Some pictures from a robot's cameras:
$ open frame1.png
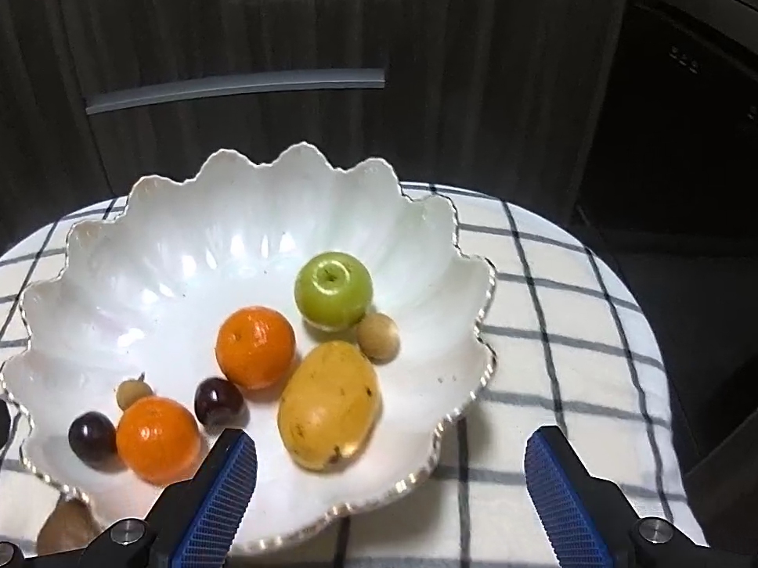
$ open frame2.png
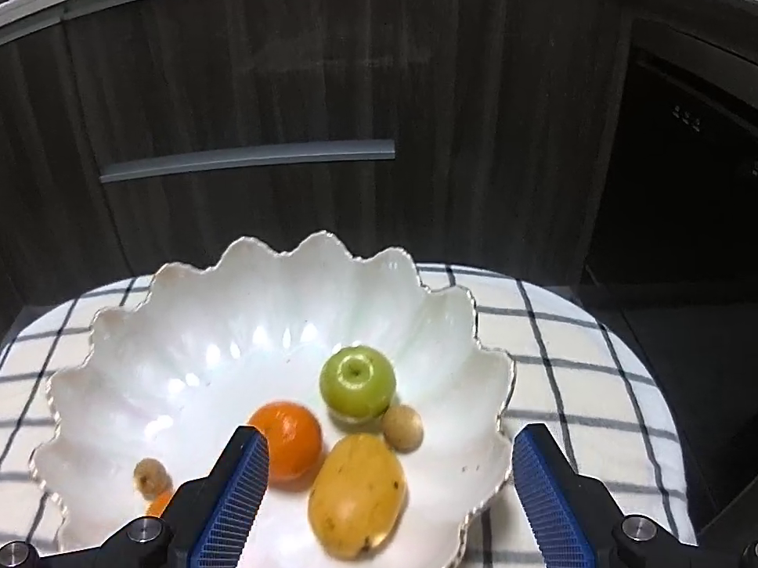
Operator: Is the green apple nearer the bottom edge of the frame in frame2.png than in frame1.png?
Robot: yes
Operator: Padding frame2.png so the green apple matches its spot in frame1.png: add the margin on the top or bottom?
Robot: bottom
